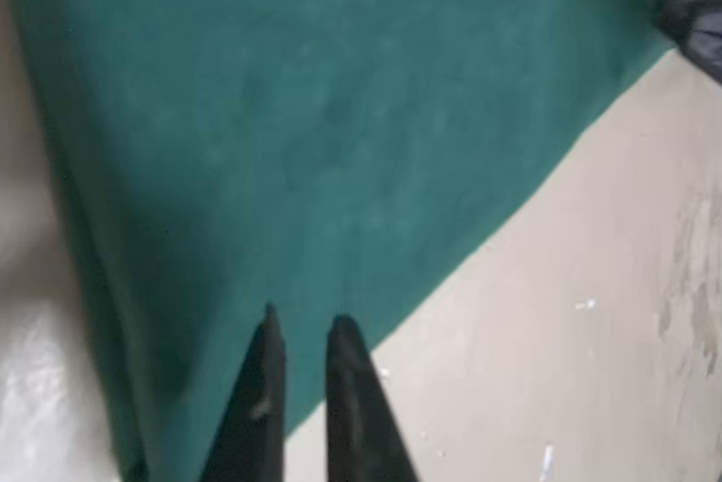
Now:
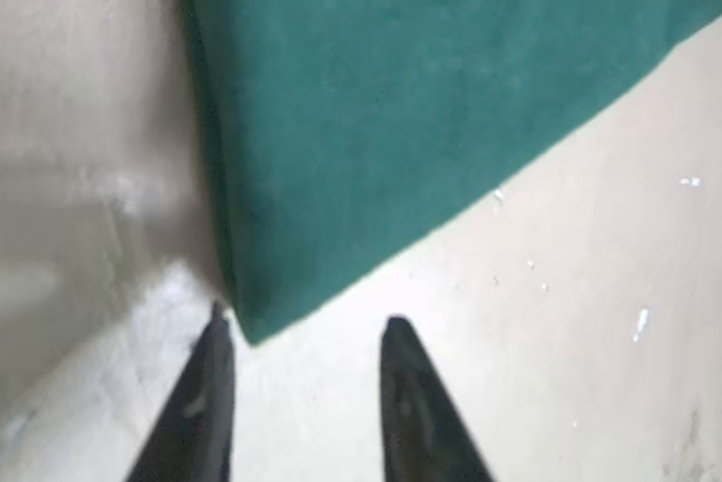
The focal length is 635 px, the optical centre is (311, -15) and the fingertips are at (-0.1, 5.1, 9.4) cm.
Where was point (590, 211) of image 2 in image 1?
[483, 363]
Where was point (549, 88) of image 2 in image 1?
[437, 224]
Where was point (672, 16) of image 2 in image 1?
[551, 131]
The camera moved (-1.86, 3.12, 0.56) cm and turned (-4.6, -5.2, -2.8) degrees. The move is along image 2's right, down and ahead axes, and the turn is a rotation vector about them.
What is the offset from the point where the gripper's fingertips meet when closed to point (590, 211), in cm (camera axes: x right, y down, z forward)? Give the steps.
In image 1: (483, 363)
Lens distortion: small, but non-square pixels can throw off triangulation
Estimated depth ≈ 18.8 cm
Right of the camera ≈ 8.3 cm
Down from the camera ≈ 6.3 cm
From the fingertips = (right, down, depth) - fingertips = (8.3, 6.3, 18.8) - (-0.1, 5.1, 9.4) = (8.4, 1.2, 9.4) cm
Between the fingers? no
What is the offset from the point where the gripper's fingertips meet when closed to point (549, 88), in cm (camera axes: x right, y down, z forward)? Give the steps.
In image 1: (437, 224)
Lens distortion: small, but non-square pixels can throw off triangulation
Estimated depth ≈ 15.3 cm
Right of the camera ≈ 5.7 cm
Down from the camera ≈ 2.3 cm
From the fingertips = (right, down, depth) - fingertips = (5.7, 2.3, 15.3) - (-0.1, 5.1, 9.4) = (5.8, -2.8, 5.9) cm
Between the fingers? no
